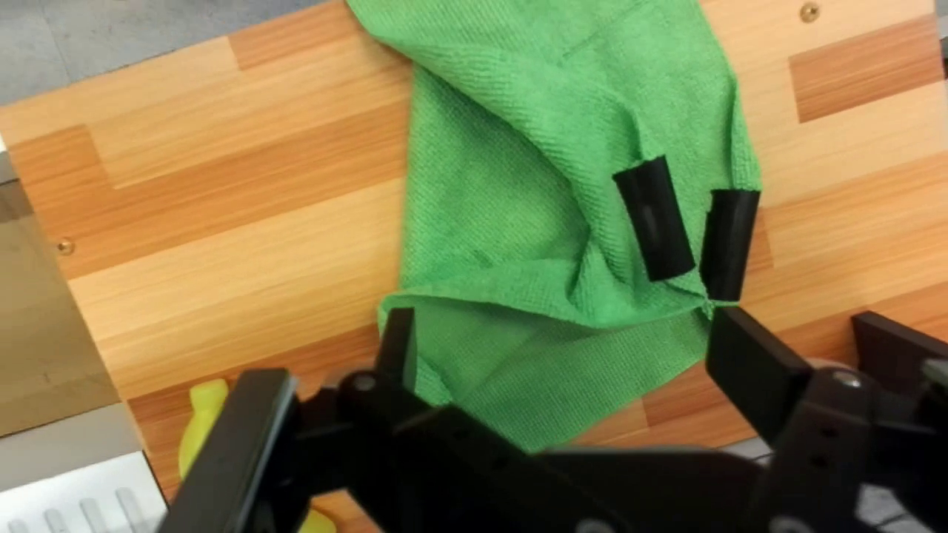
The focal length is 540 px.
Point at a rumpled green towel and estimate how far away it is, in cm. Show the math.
Pixel: (511, 192)
Edges: (403, 229), (759, 195)
Size in pixels = sqrt((759 - 403)^2 + (229 - 195)^2) = 358 px
Actual size ≈ 15.9 cm
Distance = focal length * actual size / size in pixels = 540 * 15.9 / 358 = 24.0 cm
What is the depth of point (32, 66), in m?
0.78
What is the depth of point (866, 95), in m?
0.24
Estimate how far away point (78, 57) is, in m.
0.77
